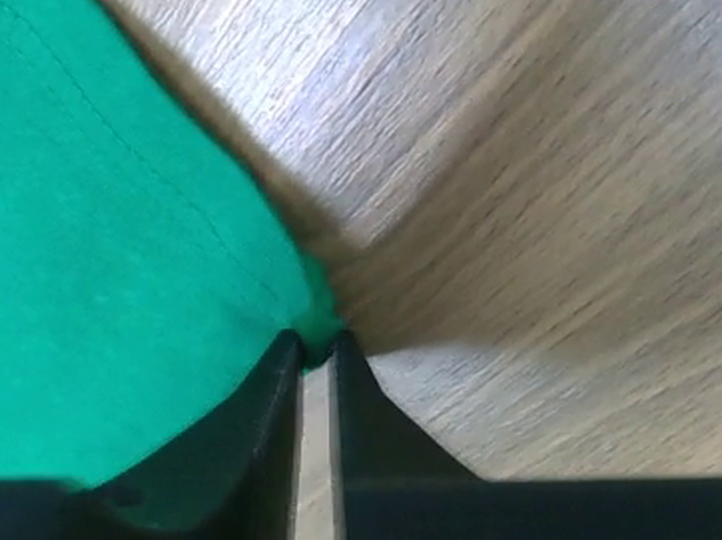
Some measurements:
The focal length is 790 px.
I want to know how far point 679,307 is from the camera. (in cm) around 13.1 centimetres
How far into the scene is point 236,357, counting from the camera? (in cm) around 16.0 centimetres
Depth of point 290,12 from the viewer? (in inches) around 4.9 inches
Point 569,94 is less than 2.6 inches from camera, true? nope
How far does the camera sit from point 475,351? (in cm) around 14.6 centimetres
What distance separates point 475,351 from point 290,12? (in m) around 0.069 metres
